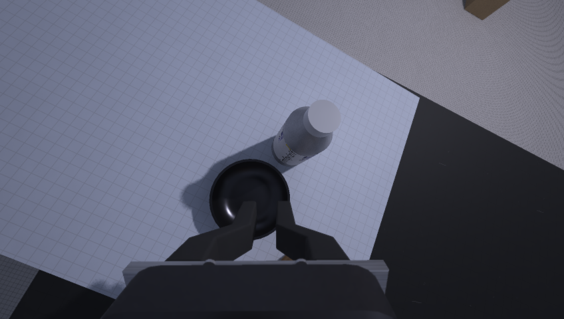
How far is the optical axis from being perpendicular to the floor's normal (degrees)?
74 degrees.
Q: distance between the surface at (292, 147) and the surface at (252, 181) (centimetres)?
8.8 centimetres.
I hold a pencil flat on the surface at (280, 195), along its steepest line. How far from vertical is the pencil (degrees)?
44 degrees.
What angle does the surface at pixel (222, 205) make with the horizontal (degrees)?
39 degrees.
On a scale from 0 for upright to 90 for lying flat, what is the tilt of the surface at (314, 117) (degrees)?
90 degrees.
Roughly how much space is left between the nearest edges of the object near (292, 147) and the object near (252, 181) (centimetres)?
1.3 centimetres.
